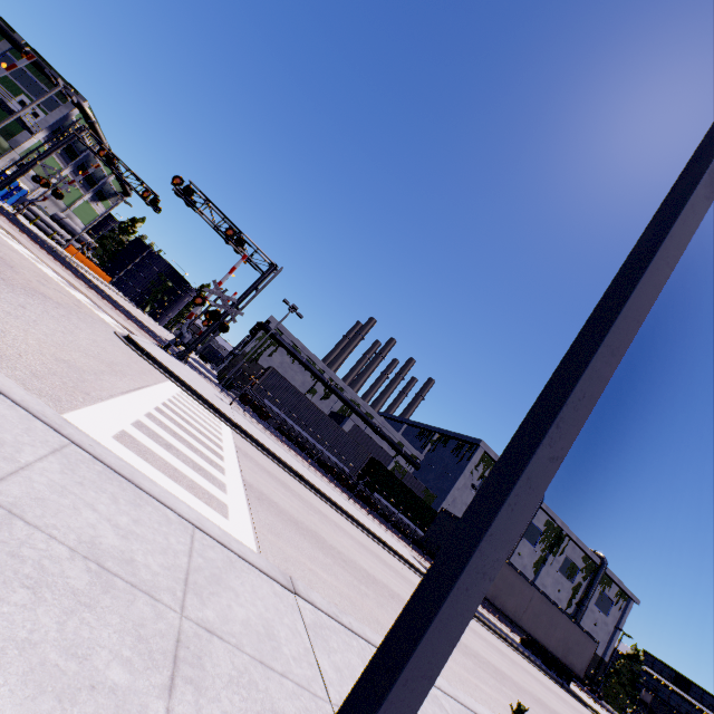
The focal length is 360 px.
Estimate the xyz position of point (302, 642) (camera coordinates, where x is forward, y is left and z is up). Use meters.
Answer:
(2.88, 0.44, -2.30)

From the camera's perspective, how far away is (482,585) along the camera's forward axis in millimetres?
1534

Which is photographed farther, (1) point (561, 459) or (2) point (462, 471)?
(2) point (462, 471)

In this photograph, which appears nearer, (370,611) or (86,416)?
(86,416)

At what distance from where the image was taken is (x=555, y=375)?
192 cm

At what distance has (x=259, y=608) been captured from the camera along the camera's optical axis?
9.31ft

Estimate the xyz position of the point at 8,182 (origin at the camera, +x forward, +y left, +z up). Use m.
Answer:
(26.75, 26.12, 13.08)

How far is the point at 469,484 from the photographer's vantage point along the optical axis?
153ft

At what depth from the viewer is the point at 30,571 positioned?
1618 mm

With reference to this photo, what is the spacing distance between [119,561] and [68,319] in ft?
30.9

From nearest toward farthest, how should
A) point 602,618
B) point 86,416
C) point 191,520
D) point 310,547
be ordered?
point 191,520, point 86,416, point 310,547, point 602,618

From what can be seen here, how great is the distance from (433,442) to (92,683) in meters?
57.4

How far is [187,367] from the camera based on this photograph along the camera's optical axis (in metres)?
22.5

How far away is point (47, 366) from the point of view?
196 inches

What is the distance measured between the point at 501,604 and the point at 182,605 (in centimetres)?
2771

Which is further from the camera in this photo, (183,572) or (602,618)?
(602,618)

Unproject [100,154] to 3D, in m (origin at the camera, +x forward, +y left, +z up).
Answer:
(28.38, 20.35, 16.09)

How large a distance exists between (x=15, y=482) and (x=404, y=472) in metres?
46.1

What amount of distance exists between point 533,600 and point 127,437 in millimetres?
28947

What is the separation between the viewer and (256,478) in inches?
354

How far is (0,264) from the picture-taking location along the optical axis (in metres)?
8.79

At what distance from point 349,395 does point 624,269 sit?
1946 inches

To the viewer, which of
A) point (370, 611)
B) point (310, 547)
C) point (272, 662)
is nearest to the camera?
point (272, 662)
